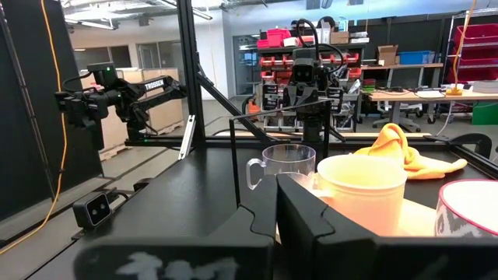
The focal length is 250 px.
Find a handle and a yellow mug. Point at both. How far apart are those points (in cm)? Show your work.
Handle: at (254, 160), depth ≈ 33.2 cm
Yellow mug: at (362, 180), depth ≈ 28.7 cm
Difference in the image plane ≈ 12.4 cm
Depth difference = 33.2 - 28.7 = 4.5 cm
Distance = √(difference in the image plane² + depth difference²) = √(12.4² + 4.5²) = 13.2 cm
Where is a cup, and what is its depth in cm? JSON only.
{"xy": [285, 154], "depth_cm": 36.3}
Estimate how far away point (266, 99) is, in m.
2.35
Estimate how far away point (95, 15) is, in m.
4.33
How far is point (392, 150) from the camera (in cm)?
58.0
